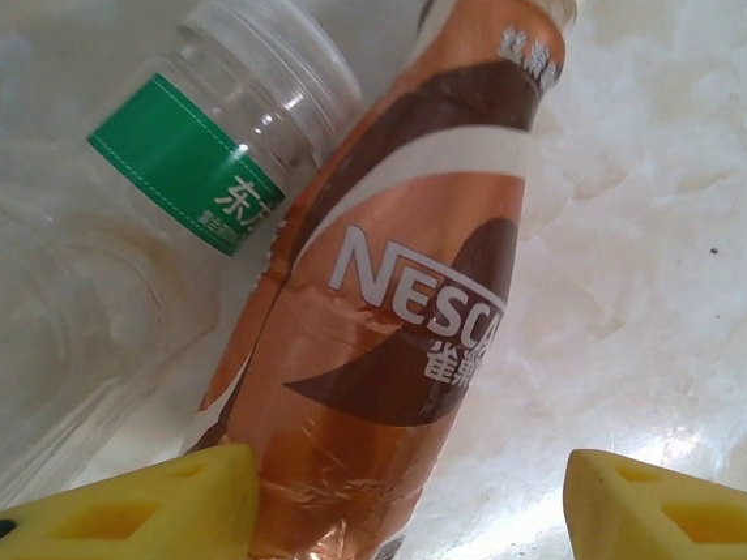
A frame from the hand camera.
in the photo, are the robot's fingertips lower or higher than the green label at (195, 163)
Lower.
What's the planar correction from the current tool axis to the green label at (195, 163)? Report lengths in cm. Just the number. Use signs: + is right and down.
[-4.1, -5.0]
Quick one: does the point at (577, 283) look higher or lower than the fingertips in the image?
Higher.
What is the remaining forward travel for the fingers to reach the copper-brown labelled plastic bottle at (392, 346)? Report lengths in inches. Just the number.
0.4
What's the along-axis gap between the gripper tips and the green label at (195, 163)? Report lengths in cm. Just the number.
2.7
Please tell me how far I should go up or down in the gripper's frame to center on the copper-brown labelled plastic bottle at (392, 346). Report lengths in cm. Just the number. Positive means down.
-2.1
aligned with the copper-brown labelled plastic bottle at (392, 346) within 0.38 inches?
No.
